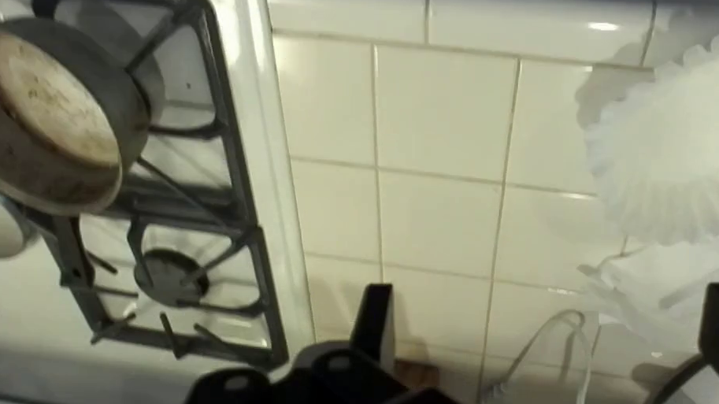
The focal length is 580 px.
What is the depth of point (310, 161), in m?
0.500
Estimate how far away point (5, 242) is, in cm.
58.9
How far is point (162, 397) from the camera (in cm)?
76.4
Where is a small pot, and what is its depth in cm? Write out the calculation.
Position in the image: (39, 105)
Opposite edges: (41, 19), (41, 210)
Apparent size = 210 - 19 = 191 px
Real size: about 15.6 cm
Depth = focal length * real size / apparent size = 580 * 15.6 / 191 = 47.4 cm
